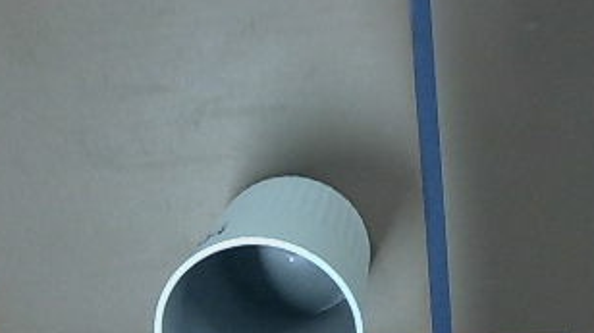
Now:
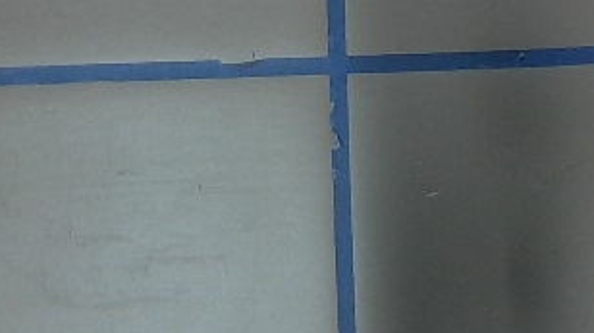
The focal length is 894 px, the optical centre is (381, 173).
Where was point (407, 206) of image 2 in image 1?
[503, 41]
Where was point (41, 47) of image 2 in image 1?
out of view
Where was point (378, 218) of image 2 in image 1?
[468, 56]
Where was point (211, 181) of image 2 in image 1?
[266, 17]
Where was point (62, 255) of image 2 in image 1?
[101, 109]
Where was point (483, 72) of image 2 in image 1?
out of view
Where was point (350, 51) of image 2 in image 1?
out of view
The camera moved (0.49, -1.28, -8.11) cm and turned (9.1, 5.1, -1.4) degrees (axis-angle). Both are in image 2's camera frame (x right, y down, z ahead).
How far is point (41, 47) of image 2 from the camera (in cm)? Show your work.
Match in image 1: out of view, so can't triangulate
Depth by eye: about 48.4 cm
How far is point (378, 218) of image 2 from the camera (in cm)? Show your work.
Match in image 1: (468, 56)
Lens distortion: small
With the camera's turn undone = (468, 56) rotated by (-9.1, -5.1, 1.4) degrees = (389, 200)
Shift in y = 200 - 218 = -18 px
Pixels from centre = 200 - 173 = 27 px
Depth = (focal length * move down - pixels from centre * move ahead) / shift = (894 * (-1.28) - 27 * (-8.11)) / (-18) = (-1144.32 - (-218.97)) / (-18) = -925.35 / (-18) = 51.4 cm
